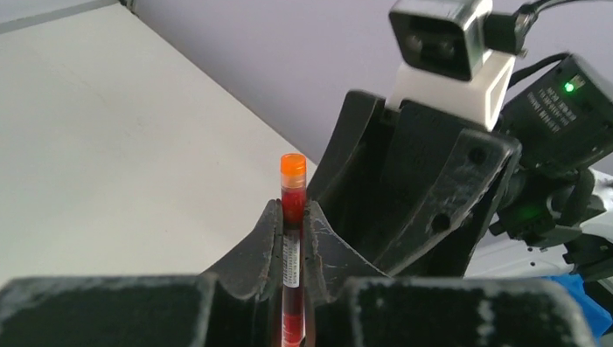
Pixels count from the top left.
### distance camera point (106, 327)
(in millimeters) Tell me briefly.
The depth at point (106, 327) is 31 millimetres.

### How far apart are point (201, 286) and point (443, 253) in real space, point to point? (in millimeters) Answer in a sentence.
The segment joining point (201, 286) and point (443, 253) has a length of 171 millimetres.

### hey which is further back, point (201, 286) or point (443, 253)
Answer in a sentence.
As for point (201, 286) and point (443, 253), the farther away is point (443, 253).

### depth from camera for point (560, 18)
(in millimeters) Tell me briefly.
Looking through the camera, point (560, 18) is about 563 millimetres away.

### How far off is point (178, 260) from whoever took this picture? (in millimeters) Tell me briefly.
Point (178, 260) is at a depth of 537 millimetres.

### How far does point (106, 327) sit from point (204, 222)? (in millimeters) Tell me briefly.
Point (204, 222) and point (106, 327) sit about 582 millimetres from each other.

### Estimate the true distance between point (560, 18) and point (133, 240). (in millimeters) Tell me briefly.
The Euclidean distance from point (560, 18) to point (133, 240) measures 706 millimetres.

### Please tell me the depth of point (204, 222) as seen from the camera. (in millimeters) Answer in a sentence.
Seen from the camera, point (204, 222) lies at a depth of 592 millimetres.

